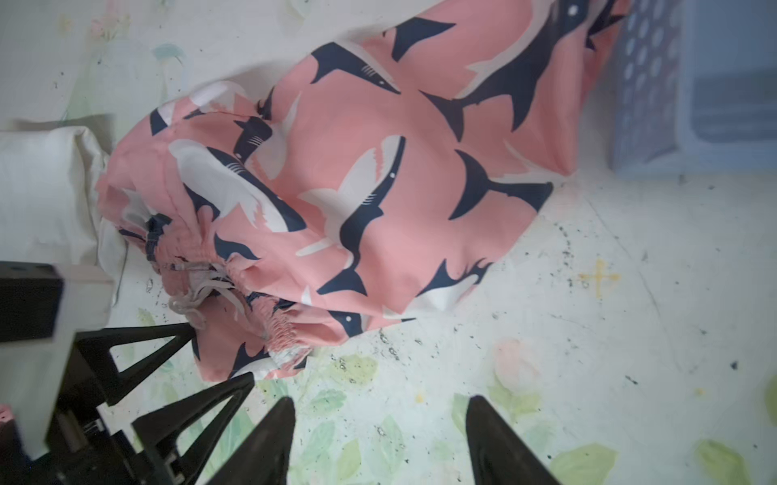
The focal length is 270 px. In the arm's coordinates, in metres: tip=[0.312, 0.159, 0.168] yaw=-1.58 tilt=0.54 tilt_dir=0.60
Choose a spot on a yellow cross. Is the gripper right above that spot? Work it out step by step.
Yellow cross: pixel (597, 277)
Where the gripper would land: (435, 308)
Offset right in the image: about 0.122 m
Offset up in the image: about 0.031 m
Image right, in the arm's axes = (cos(yaw), sin(yaw)) = (cos(-1.58), sin(-1.58)) = (-0.009, -1.000)
Image up, in the arm's axes = (-sin(yaw), cos(yaw)) = (1.000, -0.009)
Move = offset right * image right + offset up * image up = 0.122 * (-0.009, -1.000) + 0.031 * (1.000, -0.009) = (0.030, -0.122) m
Goal = tip + move = (0.312, 0.159) + (0.030, -0.122) = (0.342, 0.037) m
Distance to move = sqrt(0.030^2 + (-0.122)^2) = 0.126 m
Lined up (within 0.02 m)? 0.126 >= 0.02, so no
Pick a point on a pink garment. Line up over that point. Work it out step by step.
Pink garment: pixel (322, 214)
Where the gripper would land: (435, 308)
Offset right in the image: about -0.074 m
Offset up in the image: about 0.074 m
Image right, in the arm's axes = (cos(yaw), sin(yaw)) = (cos(-1.58), sin(-1.58)) = (-0.009, -1.000)
Image up, in the arm's axes = (-sin(yaw), cos(yaw)) = (1.000, -0.009)
Move = offset right * image right + offset up * image up = -0.074 * (-0.009, -1.000) + 0.074 * (1.000, -0.009) = (0.075, 0.073) m
Goal = tip + move = (0.312, 0.159) + (0.075, 0.073) = (0.387, 0.232) m
Distance to move = sqrt(0.075^2 + 0.073^2) = 0.105 m
Already lined up (within 0.02 m)? 0.105 >= 0.02, so no
